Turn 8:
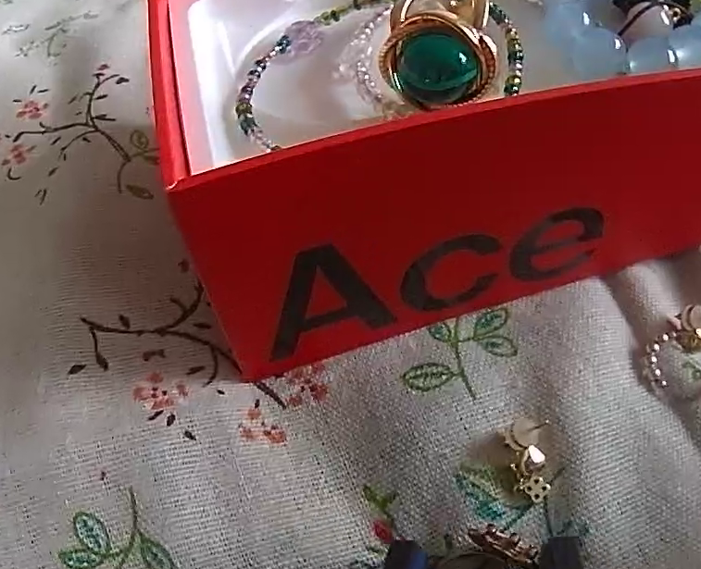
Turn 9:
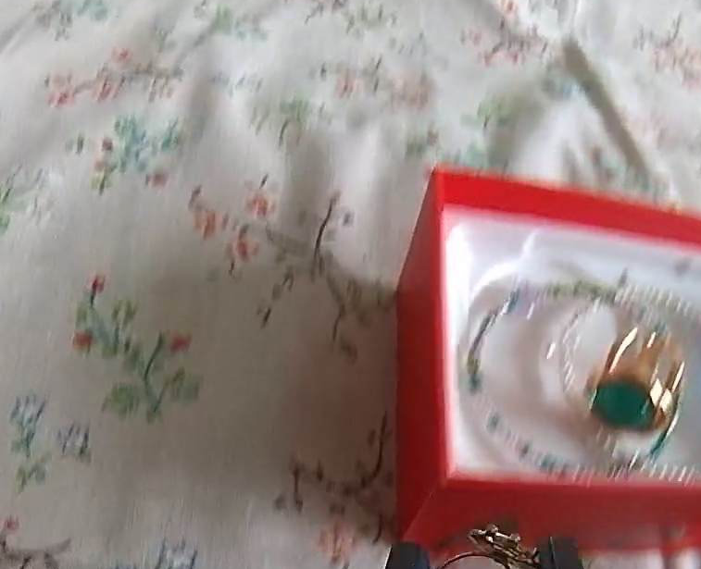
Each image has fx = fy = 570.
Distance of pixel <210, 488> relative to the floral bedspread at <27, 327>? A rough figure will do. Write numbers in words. Eight centimetres
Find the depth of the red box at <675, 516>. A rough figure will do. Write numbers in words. Fifteen centimetres
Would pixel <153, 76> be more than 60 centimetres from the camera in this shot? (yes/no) No
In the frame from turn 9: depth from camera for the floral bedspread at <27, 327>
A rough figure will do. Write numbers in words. Nineteen centimetres
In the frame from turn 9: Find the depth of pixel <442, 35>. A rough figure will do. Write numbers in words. Thirty-six centimetres
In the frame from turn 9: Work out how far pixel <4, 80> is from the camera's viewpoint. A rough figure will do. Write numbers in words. Twenty-six centimetres
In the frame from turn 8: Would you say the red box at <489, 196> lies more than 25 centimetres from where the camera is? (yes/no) No
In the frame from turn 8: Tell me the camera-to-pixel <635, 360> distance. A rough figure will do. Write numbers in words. Fourteen centimetres
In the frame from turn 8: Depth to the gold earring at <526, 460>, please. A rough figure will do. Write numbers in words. Twelve centimetres
